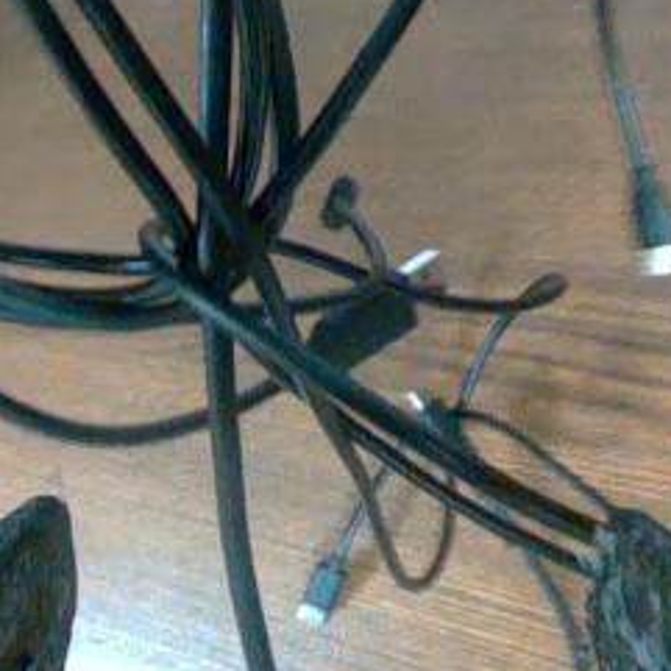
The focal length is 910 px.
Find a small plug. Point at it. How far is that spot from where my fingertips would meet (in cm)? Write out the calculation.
Where the fingertips would meet: pixel (340, 548), depth ≈ 9.5 cm
Small plug: pixel (658, 221), depth ≈ 31.2 cm
Ahead = object depth − fingertip depth = 31.2 − 9.5 = 21.7 cm
Right of the fingertips ≈ 10.9 cm
Down from the fingertips ≈ -3.3 cm
Straight-line distance = √(ahead² + right² + down²) = √(21.7² + 10.9² + (-3.3)²) = 24.5 cm
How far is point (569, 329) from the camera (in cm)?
31.3
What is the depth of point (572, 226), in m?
0.327
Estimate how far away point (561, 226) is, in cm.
32.9
